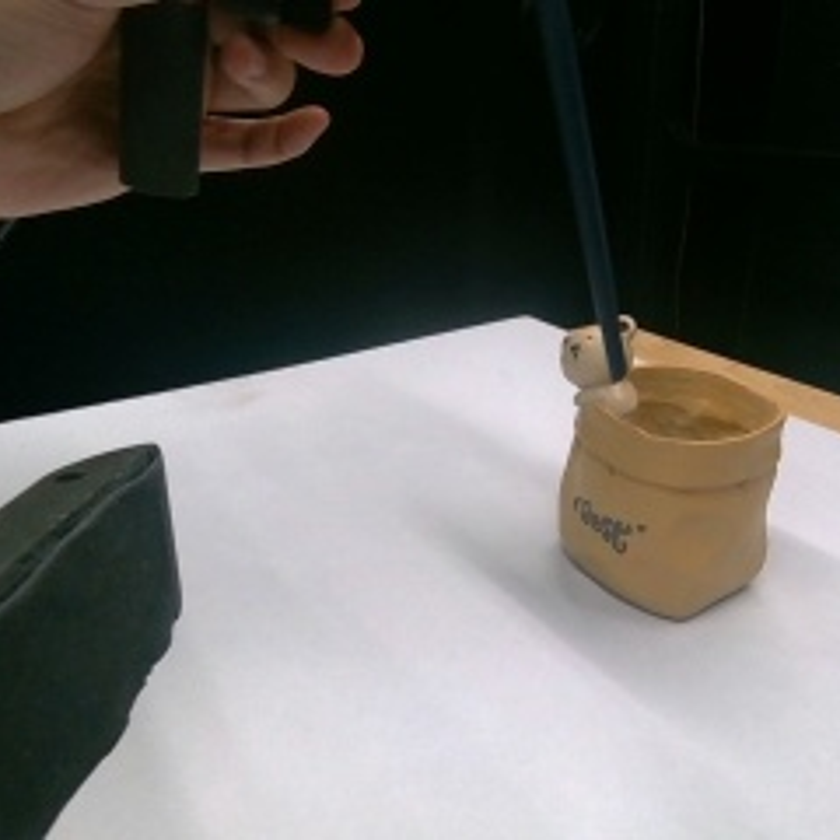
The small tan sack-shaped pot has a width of 7.5 cm.
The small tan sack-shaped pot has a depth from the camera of 26.5 cm.
